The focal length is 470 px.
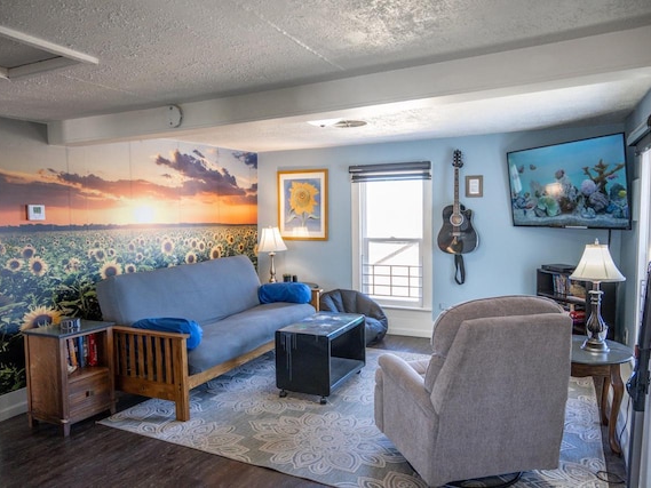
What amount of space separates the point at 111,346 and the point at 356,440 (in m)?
1.88

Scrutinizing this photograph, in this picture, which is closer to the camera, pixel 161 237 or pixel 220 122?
pixel 220 122

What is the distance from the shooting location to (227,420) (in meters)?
3.27

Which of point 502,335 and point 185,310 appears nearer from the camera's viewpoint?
point 502,335

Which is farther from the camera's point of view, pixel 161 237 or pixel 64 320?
pixel 161 237

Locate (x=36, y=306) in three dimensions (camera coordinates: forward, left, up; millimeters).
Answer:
(3604, 2213, -481)

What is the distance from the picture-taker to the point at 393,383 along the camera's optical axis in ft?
8.54

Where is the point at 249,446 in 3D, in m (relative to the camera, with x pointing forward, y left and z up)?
(2.91, 0.46, -1.24)

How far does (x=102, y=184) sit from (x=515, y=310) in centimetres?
350

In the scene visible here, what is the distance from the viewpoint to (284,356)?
3615 mm

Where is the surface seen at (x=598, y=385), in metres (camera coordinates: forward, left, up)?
(3.28, -1.88, -0.98)

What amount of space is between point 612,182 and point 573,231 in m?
0.87

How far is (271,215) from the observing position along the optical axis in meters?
6.17

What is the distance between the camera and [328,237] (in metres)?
5.86

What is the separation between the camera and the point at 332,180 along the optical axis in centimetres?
578

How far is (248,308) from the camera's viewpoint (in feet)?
16.0

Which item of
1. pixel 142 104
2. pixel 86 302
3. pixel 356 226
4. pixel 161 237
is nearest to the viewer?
pixel 142 104

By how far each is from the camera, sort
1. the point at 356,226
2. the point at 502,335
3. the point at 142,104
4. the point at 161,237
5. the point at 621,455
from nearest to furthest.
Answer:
the point at 502,335 → the point at 621,455 → the point at 142,104 → the point at 161,237 → the point at 356,226

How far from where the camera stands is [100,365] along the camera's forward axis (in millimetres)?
3466

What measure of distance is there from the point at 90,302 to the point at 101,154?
127 cm

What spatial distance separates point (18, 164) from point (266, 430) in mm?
2669

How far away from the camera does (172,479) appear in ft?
8.41

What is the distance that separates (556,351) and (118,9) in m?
2.32
